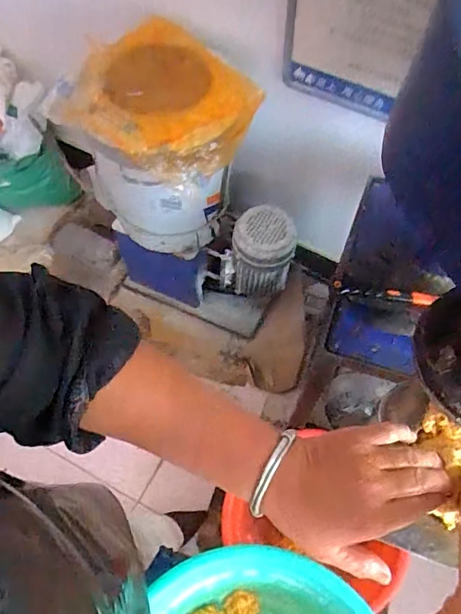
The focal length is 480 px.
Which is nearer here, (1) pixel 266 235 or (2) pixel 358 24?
(2) pixel 358 24

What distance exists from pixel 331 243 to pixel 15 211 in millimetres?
1117

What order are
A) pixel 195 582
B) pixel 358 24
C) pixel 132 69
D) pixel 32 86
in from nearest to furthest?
1. pixel 195 582
2. pixel 358 24
3. pixel 132 69
4. pixel 32 86

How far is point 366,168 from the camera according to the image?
4.095 feet

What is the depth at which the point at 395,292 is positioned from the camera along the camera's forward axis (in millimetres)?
797

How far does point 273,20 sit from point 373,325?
2.878 feet

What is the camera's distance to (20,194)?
1660mm

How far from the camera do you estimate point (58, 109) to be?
3.210 ft

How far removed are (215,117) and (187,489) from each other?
92.1 centimetres

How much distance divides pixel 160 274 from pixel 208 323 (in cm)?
22.0

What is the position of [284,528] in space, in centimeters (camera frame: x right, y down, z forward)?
(4.1, 16.7, 35.4)

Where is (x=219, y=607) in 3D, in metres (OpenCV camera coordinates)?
(-0.017, 0.498, 0.783)

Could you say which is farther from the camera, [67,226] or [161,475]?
[67,226]

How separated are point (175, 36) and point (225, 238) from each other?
0.544 m

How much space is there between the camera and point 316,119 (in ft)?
3.698

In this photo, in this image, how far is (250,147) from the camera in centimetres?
123.3

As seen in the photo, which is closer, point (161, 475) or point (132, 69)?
point (132, 69)

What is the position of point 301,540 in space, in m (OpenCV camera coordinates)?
(0.053, 0.174, 0.351)

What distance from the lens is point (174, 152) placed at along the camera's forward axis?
944 mm

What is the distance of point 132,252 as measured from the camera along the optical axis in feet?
5.183

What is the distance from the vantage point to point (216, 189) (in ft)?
3.516

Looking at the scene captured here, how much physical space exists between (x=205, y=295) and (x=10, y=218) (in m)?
0.791

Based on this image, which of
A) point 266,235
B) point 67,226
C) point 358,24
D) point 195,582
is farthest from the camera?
point 67,226
